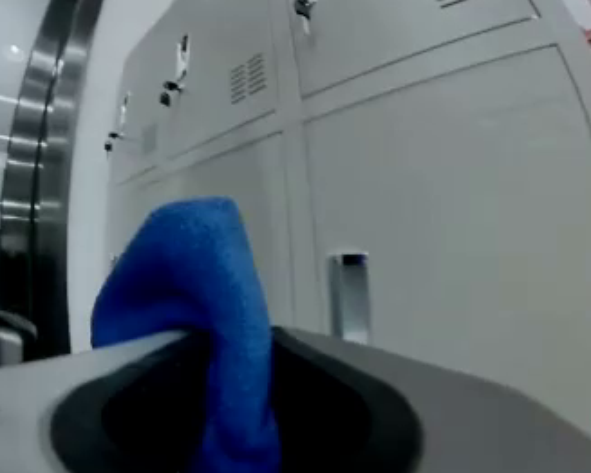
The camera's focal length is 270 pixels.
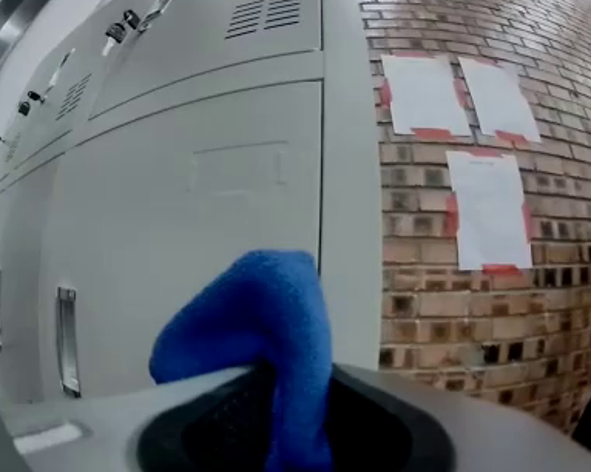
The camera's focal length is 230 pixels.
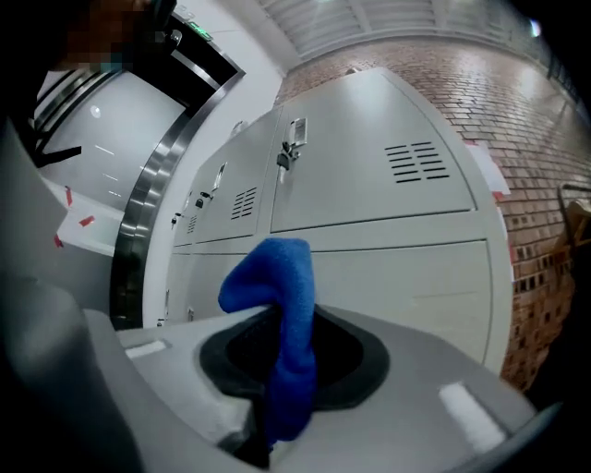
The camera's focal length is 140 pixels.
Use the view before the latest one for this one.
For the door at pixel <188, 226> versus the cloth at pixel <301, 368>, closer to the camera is the cloth.
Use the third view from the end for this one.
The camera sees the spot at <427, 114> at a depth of 23.0 cm.
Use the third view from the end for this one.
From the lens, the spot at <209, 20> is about 40.7 cm away.
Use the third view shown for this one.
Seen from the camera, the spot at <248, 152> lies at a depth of 34.3 cm.
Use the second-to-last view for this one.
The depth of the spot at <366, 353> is 10.3 cm.
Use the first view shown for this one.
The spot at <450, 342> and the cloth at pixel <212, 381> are 21.4 cm apart.
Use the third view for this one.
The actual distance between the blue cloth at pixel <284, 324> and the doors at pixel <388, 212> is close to 14.6 cm.
